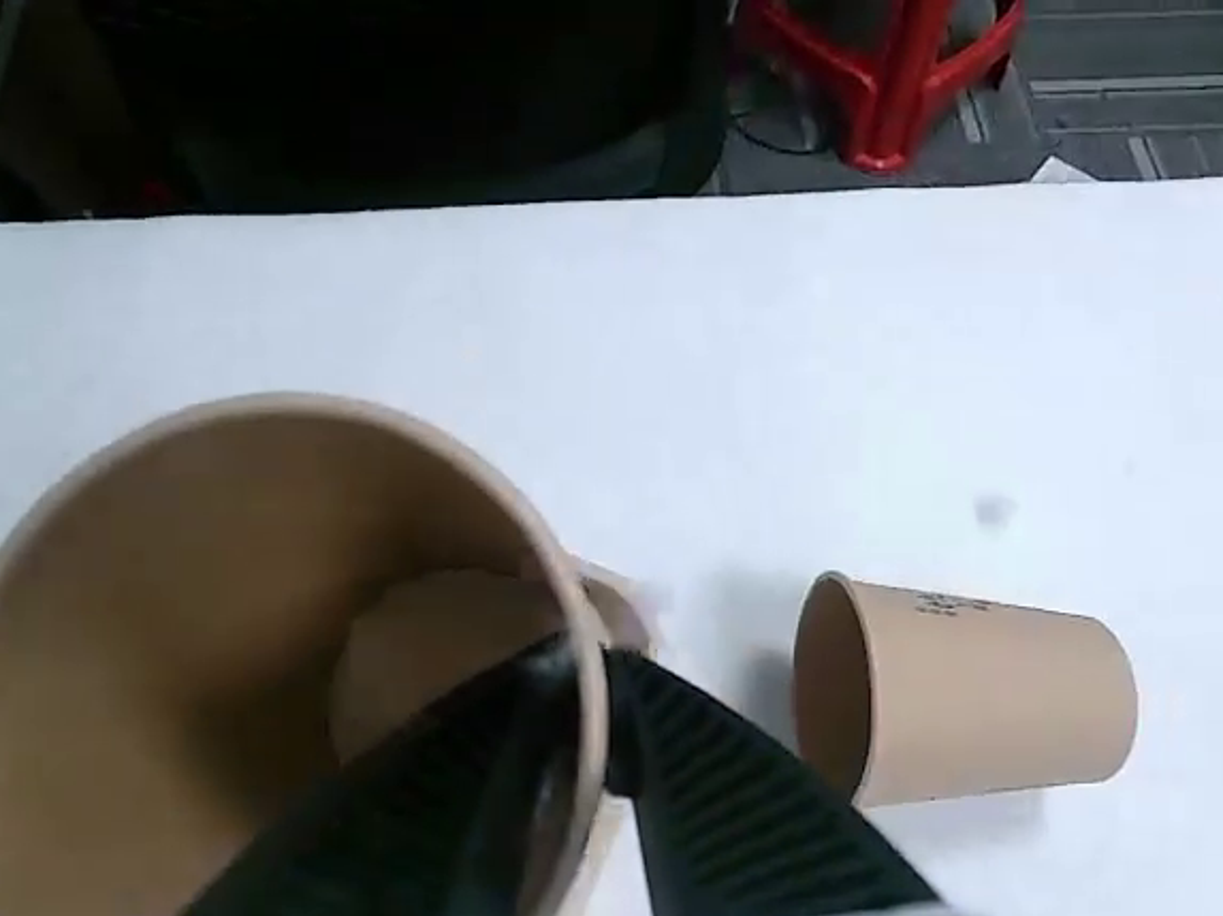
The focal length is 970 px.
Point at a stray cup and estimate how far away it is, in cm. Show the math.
Pixel: (965, 688)
Edge pixels: (946, 796), (980, 601)
Size in pixels = √((980 - 946)² + (796 - 601)²) = 198 px
Actual size ≈ 5.8 cm
Distance from the camera = focal length × actual size / size in pixels = 970 × 5.8 / 198 = 28.4 cm
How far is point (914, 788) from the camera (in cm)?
26.9
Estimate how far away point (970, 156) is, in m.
1.27
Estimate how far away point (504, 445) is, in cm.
36.9
